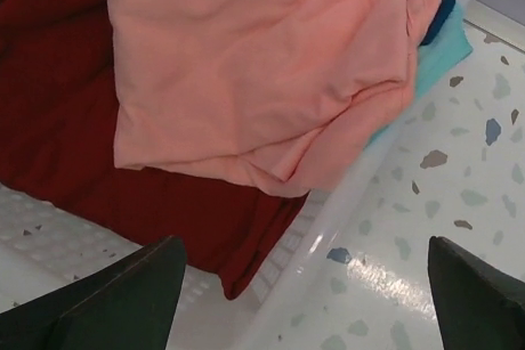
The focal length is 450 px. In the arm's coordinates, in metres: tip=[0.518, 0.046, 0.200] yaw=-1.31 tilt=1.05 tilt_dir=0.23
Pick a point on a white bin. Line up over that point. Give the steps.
White bin: pixel (21, 244)
Spot straight below the gripper: (303, 253)
Error right in the image ~ -0.145 m
Error up in the image ~ 0.004 m
Image right, in the arm's axes = (cos(yaw), sin(yaw)) = (cos(-1.31), sin(-1.31)) = (0.258, -0.966)
Image up, in the arm's axes = (-sin(yaw), cos(yaw)) = (0.966, 0.258)
Move = error right * image right + error up * image up = -0.145 * (0.258, -0.966) + 0.004 * (0.966, 0.258) = (-0.034, 0.141) m
New position = tip + move = (0.518, 0.046) + (-0.034, 0.141) = (0.484, 0.187) m
Length of the move = sqrt((-0.034)**2 + 0.141**2) = 0.145 m
Lined up to begin with (within 0.02 m)? 0.145 >= 0.02, so no
